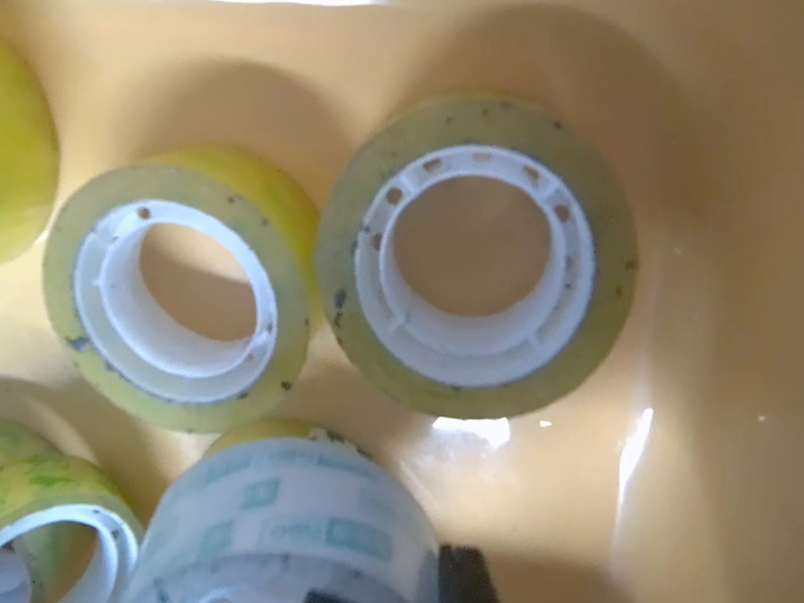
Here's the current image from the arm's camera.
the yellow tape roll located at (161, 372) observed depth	0.105 m
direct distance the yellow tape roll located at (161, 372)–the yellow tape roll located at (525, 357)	0.061 m
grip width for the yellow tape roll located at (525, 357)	0.046 m
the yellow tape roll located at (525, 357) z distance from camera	0.091 m
